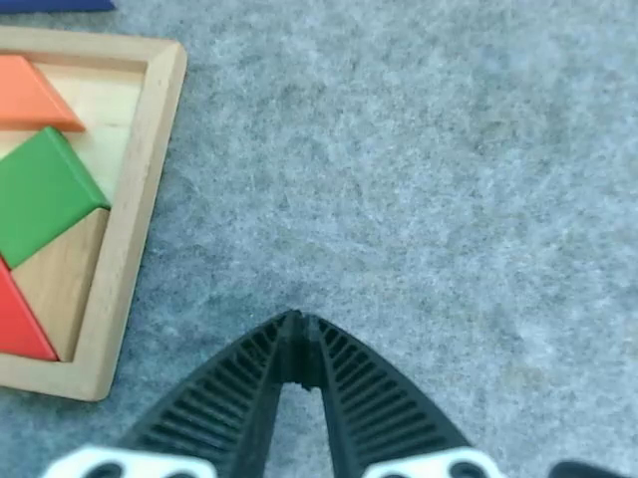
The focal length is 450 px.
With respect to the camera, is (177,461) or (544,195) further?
(544,195)

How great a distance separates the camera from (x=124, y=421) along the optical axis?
14.0cm

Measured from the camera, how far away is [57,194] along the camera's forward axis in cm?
14.4

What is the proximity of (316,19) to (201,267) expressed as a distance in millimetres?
97

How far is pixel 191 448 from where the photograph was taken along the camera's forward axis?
0.270 feet

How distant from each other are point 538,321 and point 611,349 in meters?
0.02

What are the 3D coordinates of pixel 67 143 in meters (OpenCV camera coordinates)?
(-0.089, -0.032, 0.152)

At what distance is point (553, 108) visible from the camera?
0.490 feet

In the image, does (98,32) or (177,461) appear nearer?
(177,461)

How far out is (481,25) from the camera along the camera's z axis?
15.7 cm

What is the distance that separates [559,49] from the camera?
6.03 inches

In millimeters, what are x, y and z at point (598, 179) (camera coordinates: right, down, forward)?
(85, -19, 143)

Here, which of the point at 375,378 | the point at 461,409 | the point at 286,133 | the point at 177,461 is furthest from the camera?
the point at 286,133

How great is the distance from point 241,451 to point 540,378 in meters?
0.09

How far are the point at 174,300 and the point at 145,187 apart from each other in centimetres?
3.8

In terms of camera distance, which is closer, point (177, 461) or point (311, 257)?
point (177, 461)

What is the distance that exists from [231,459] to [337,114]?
112 millimetres

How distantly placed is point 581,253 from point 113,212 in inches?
5.80

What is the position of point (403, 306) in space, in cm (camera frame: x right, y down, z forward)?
(2.3, 2.1, 14.1)

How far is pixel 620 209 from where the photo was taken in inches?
5.54

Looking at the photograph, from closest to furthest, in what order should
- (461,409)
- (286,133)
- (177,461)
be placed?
(177,461)
(461,409)
(286,133)

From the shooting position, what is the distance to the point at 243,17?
0.540 feet

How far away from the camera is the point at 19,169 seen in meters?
0.15
